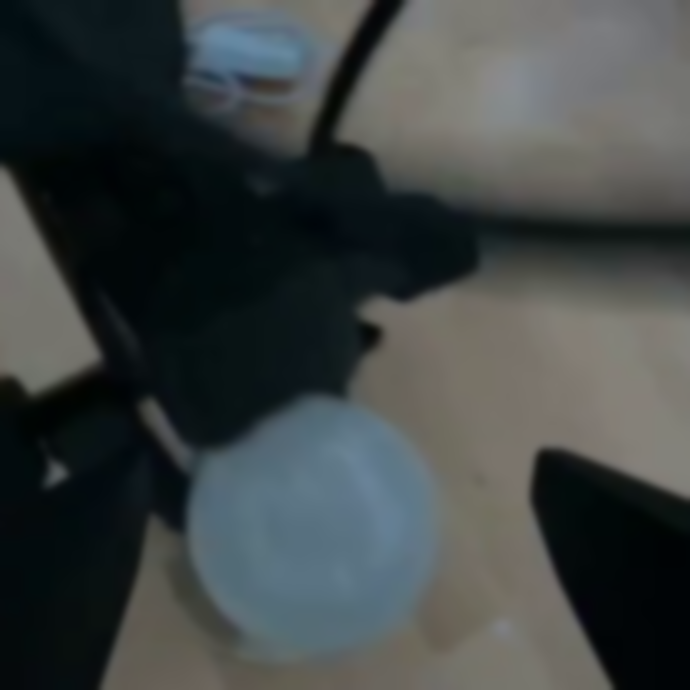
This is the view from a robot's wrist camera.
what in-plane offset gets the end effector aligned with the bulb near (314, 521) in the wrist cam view Approximately 0.3 centimetres left and 2.7 centimetres down.
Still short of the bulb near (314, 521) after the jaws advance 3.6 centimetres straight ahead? No
